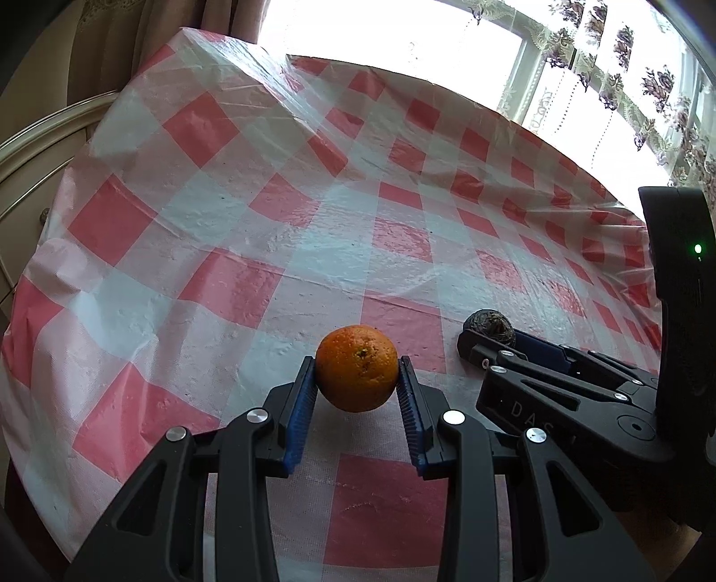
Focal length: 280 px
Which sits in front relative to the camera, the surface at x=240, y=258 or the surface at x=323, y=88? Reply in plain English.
the surface at x=240, y=258

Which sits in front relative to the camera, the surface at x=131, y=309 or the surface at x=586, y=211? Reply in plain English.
the surface at x=131, y=309

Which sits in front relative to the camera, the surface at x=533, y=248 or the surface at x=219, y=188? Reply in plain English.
the surface at x=219, y=188

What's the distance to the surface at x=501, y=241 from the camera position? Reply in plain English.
I'd say 32.3 centimeters.

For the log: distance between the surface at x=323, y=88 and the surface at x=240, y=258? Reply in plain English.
Close to 35.7 centimeters.

